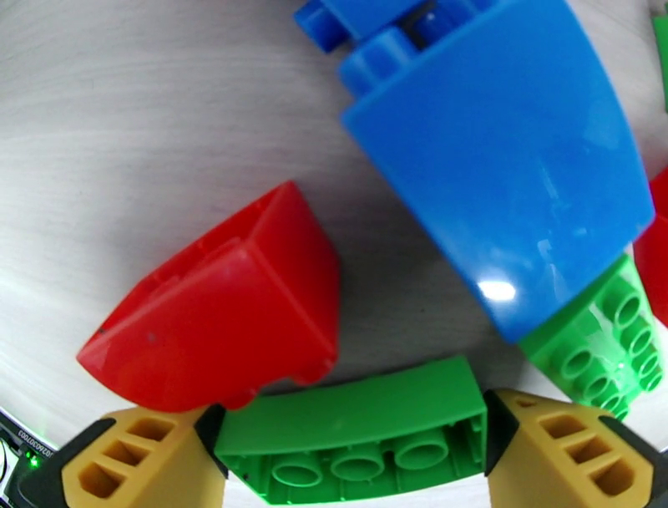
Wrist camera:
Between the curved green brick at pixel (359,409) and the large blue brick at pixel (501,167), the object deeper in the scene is the curved green brick.
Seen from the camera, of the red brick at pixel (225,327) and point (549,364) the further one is point (549,364).
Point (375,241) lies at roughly 7.2 centimeters from the camera.
